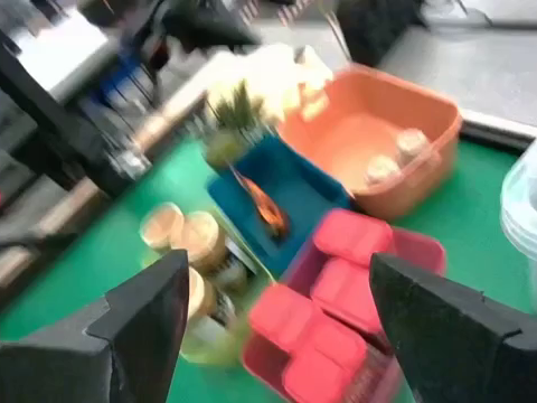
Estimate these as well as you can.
Question: How far is the orange pack at (263,206) from the end effector fingertips? In cm, please.
Answer: 34.8 cm

